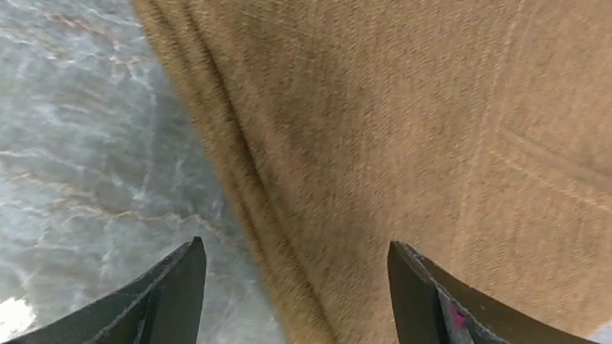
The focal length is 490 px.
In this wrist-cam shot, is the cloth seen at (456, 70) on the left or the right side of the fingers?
right
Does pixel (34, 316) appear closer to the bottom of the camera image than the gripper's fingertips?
yes
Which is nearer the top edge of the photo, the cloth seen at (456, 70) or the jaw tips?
the cloth seen at (456, 70)
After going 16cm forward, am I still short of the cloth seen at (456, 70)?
no
